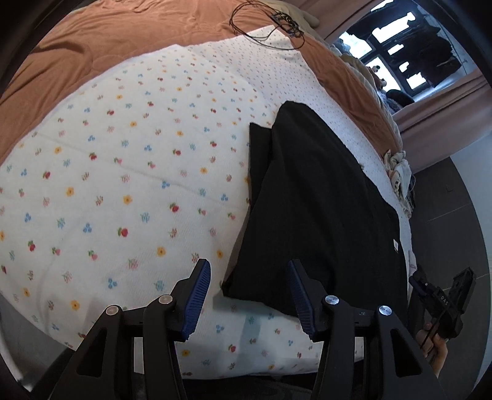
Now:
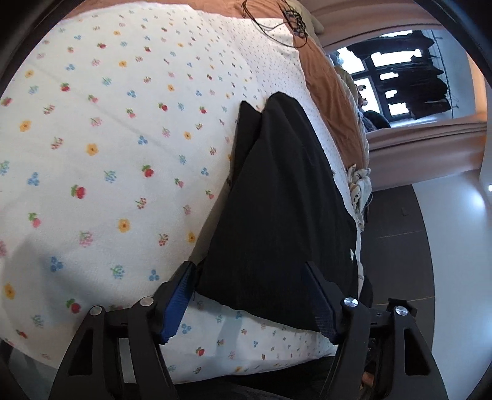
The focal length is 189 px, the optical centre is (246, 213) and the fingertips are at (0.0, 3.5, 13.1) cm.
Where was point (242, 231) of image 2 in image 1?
[264, 243]
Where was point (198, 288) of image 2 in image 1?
[229, 294]
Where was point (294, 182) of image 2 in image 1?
[312, 189]
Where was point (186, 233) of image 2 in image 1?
[214, 250]
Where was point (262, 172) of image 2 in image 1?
[277, 187]
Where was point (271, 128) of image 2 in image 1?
[281, 141]
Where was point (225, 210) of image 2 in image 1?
[247, 226]
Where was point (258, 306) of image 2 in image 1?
[287, 306]
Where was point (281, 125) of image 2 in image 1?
[292, 134]
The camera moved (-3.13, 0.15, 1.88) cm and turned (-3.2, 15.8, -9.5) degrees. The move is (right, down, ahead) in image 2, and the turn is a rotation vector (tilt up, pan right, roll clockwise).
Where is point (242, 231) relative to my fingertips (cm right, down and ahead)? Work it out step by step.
In image 1: (264, 243)
Lens distortion: small
With the camera's turn undone = (264, 243) rotated by (3.2, -15.8, 9.5) degrees = (207, 231)
Disparity in x = 207 - 242 = -35 px
Pixels from centre = 207 - 246 = -39 px
Depth = (focal length * move right - pixels from centre * move ahead) / disparity = (189 * (-3.13) - (-39) * 1.88) / (-35) = (-591.57 - (-73.32)) / (-35) = -518.25 / (-35) = 14.8 cm
Right of the camera = (x - centre x) * depth / focal length = (242 - 246) * 14.8 / 189 = -0.3 cm
Down from the camera = (y - centre y) * depth / focal length = (231 - 213) * 14.8 / 189 = 1.4 cm
Offset = (right, down, depth) - fingertips = (-0.3, 1.4, 14.8) - (0.0, 3.5, 13.1) = (-0.3, -2.1, 1.7) cm
Is that point where the fingertips would close? no
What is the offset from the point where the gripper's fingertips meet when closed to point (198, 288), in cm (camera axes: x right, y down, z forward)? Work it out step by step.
In image 1: (229, 294)
Lens distortion: small
With the camera's turn undone = (229, 294) rotated by (3.2, -15.8, 9.5) degrees = (161, 279)
Disparity in x = 161 - 198 = -37 px
Pixels from centre = 161 - 246 = -85 px
Depth = (focal length * move right - pixels from centre * move ahead) / disparity = (189 * (-3.13) - (-85) * 1.88) / (-37) = (-591.57 - (-159.8)) / (-37) = -431.77 / (-37) = 11.7 cm
Right of the camera ≈ -3.2 cm
Down from the camera ≈ 5.0 cm
Offset = (right, down, depth) - fingertips = (-3.2, 5.0, 11.7) - (0.0, 3.5, 13.1) = (-3.2, 1.5, -1.4) cm
Is that point where the fingertips would close? maybe
